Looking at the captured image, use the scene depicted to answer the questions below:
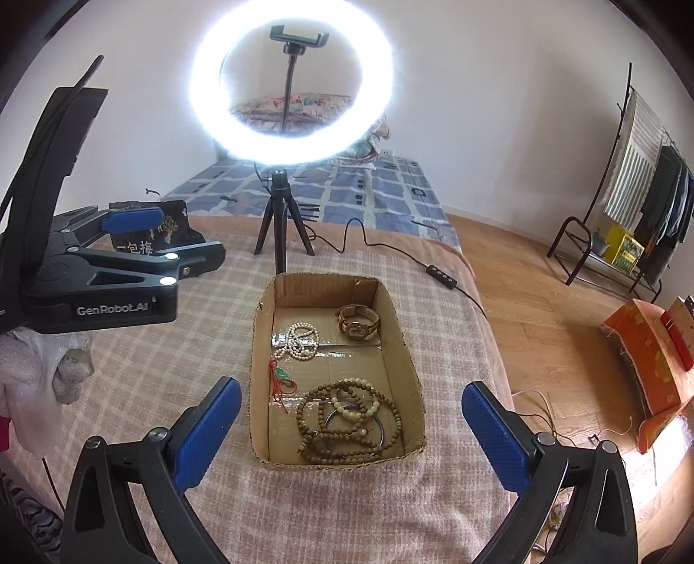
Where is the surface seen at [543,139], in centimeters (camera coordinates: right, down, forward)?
(129.1, -107.2, 116.7)

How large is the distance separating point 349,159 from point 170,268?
3.757ft

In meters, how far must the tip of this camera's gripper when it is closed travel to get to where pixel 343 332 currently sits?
0.259

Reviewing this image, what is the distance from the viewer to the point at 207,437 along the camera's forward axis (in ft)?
0.247

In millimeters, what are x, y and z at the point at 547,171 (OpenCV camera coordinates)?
(1388, -906, 1310)

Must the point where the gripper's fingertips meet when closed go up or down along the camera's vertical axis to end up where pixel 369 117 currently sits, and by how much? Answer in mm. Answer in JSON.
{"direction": "up", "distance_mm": 279}

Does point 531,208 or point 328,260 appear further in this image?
point 531,208

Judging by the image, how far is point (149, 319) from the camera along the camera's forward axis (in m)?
0.096

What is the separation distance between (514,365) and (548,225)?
1472 mm

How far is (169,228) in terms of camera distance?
1.275 ft

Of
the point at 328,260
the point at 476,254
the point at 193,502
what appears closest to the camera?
the point at 193,502

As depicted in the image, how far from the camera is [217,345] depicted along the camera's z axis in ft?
1.140

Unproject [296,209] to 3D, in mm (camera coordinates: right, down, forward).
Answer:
(-90, -157, 433)

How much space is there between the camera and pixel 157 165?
0.665 meters

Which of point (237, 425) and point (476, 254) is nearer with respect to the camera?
point (237, 425)

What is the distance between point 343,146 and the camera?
12.91 inches

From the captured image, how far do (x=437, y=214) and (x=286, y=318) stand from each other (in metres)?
0.677

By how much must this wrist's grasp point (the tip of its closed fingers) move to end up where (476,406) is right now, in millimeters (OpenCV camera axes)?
(50, 5, -38)

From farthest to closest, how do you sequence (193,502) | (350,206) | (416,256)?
1. (350,206)
2. (416,256)
3. (193,502)

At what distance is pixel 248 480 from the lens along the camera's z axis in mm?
228

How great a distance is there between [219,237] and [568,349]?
1380 mm

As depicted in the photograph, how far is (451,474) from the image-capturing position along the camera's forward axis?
25.6 cm

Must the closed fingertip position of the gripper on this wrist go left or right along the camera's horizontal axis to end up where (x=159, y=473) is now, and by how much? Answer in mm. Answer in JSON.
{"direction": "left", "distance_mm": 51}

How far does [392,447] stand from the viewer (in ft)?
0.892

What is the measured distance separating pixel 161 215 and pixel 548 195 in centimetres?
215.9

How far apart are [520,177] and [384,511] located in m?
1.964
